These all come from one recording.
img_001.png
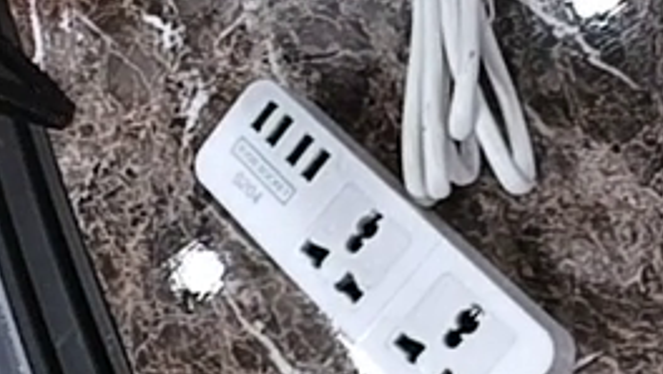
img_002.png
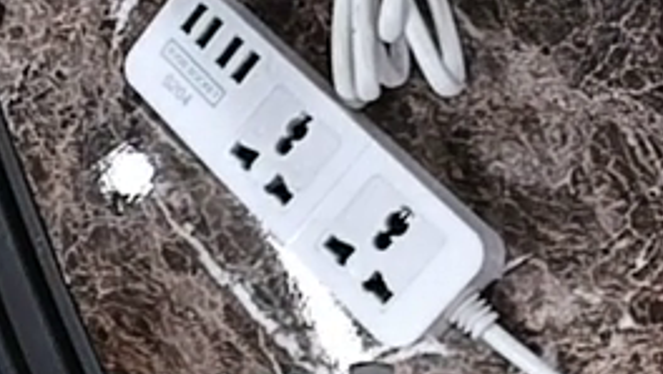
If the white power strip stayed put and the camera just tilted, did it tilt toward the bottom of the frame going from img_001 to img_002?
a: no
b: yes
b
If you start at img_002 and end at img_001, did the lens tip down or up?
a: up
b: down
a
